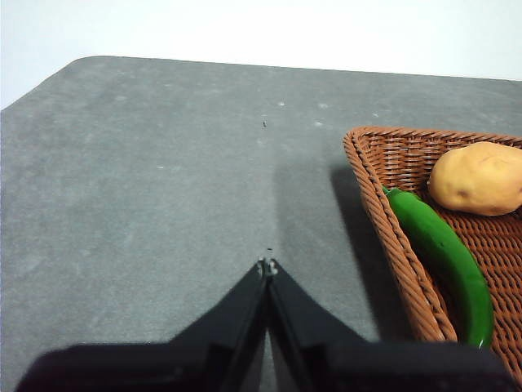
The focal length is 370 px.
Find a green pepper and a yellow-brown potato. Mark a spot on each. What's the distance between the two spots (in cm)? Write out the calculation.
Green pepper: pixel (444, 257), depth ~ 25.6 cm
Yellow-brown potato: pixel (477, 179), depth ~ 30.6 cm
Offset in the image plane ~ 7.6 cm
Depth offset = 30.6 - 25.6 = 5.0 cm
Total distance = sqrt(offset in the image plane**2 + depth offset**2) = sqrt(7.6**2 + 5.0**2) = 9.1 cm
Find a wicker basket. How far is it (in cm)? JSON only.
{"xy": [383, 205], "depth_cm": 25.5}
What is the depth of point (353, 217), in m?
0.345
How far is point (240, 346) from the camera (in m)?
0.079
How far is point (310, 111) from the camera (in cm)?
55.5
